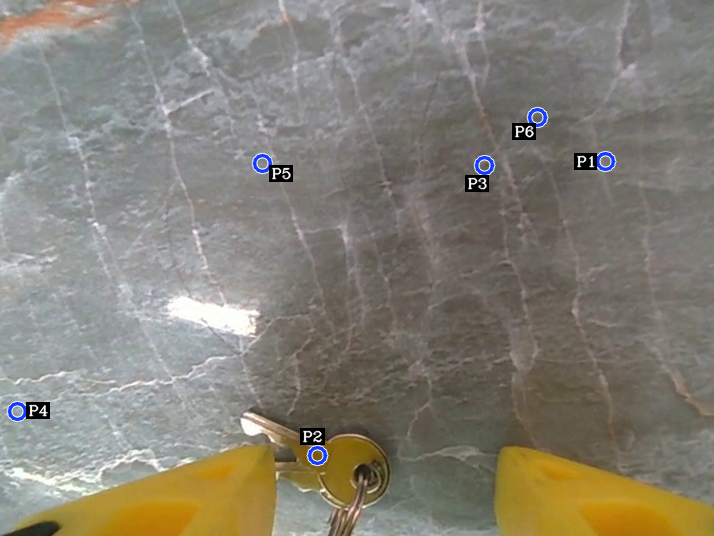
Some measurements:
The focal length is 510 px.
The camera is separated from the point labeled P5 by 8.5 centimeters.
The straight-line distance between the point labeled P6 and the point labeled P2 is 7.1 centimeters.
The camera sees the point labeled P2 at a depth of 9.7 centimeters.
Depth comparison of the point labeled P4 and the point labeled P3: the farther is the point labeled P4.
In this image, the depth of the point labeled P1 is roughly 7.4 centimeters.
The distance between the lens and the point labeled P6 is 7.4 centimeters.
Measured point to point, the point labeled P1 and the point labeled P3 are 1.8 centimeters apart.
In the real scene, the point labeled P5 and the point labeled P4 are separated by 7.9 centimeters, point to point.
